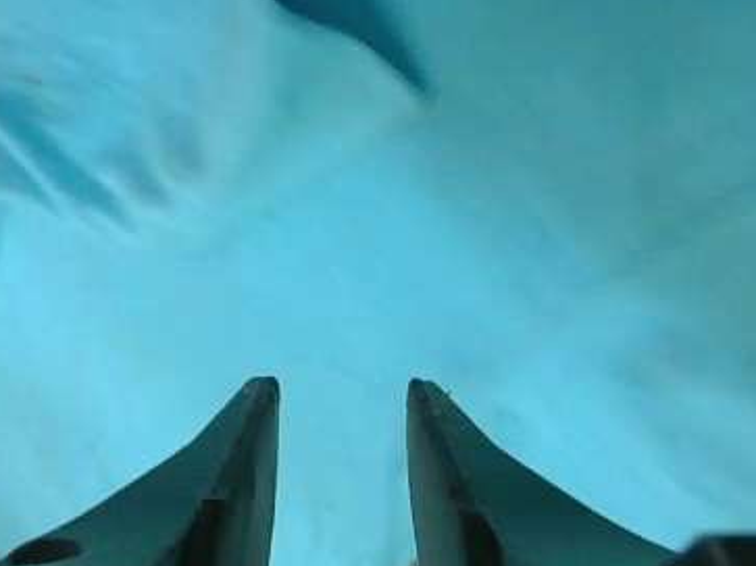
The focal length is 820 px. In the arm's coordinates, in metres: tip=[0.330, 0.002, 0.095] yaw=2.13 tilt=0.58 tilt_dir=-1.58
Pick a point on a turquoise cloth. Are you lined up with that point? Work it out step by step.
Turquoise cloth: pixel (654, 209)
Going straight down, the gripper lands at: (496, 217)
Offset right in the image ≈ 0.038 m
Offset up in the image ≈ 0.009 m
Image right, in the arm's axes = (cos(yaw), sin(yaw)) = (cos(2.13), sin(2.13)) = (-0.531, 0.848)
Image up, in the arm's axes = (-sin(yaw), cos(yaw)) = (-0.848, -0.531)
Move = offset right * image right + offset up * image up = 0.038 * (-0.531, 0.848) + 0.009 * (-0.848, -0.531) = (-0.028, 0.027) m
New position = tip + move = (0.330, 0.002) + (-0.028, 0.027) = (0.302, 0.029) m
Length of the move = sqrt((-0.028)^2 + 0.027^2) = 0.039 m
Lined up (within 0.02 m)? 0.039 >= 0.02, so no
